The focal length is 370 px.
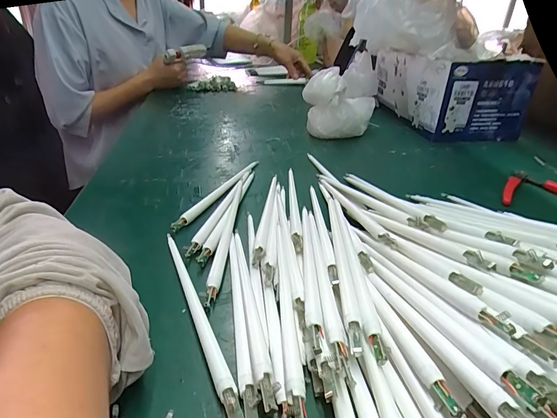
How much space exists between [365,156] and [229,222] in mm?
315

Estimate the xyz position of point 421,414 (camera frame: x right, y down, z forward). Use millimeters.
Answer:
(77, 111, 206)

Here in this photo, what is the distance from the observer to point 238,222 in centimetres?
39.2

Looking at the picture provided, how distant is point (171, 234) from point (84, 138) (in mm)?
687

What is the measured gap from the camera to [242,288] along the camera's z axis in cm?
30.4

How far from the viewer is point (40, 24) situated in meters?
0.738

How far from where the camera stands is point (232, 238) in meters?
0.364

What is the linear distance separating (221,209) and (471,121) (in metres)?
0.486

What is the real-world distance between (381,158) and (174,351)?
456mm

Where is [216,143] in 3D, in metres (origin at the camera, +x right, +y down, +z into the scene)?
(-0.105, -0.111, 0.622)

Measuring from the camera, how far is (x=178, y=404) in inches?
8.62

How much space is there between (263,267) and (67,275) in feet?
0.553

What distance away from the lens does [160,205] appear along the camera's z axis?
16.90 inches

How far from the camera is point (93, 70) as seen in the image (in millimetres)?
905

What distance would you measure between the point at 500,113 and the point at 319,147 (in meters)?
0.319

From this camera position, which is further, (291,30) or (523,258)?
(291,30)

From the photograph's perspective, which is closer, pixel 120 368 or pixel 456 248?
pixel 120 368

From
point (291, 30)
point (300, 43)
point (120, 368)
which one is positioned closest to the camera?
point (120, 368)

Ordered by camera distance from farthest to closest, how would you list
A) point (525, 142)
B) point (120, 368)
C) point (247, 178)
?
point (525, 142)
point (247, 178)
point (120, 368)

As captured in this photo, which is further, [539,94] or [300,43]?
[300,43]

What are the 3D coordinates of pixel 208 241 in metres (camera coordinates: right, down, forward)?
(-0.067, 0.031, 0.352)

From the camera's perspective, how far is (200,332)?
0.868 ft

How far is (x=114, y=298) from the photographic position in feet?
0.635
